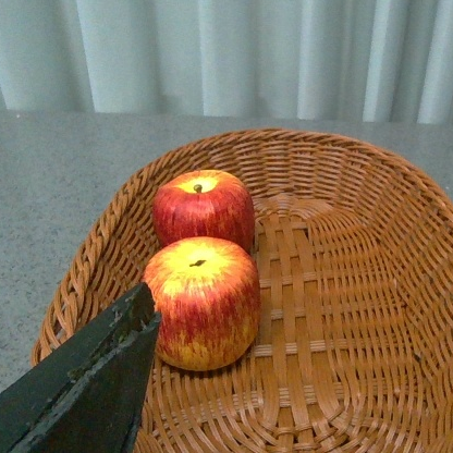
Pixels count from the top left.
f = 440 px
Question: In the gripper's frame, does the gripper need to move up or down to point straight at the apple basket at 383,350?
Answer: down

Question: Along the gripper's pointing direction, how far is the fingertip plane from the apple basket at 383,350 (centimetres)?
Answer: roughly 10 centimetres

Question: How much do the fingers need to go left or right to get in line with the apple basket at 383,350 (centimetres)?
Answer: 5 centimetres right

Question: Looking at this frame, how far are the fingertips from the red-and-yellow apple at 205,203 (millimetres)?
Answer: roughly 196 millimetres

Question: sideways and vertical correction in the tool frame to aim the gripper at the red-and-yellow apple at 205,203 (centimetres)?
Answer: 6 centimetres left and 8 centimetres down

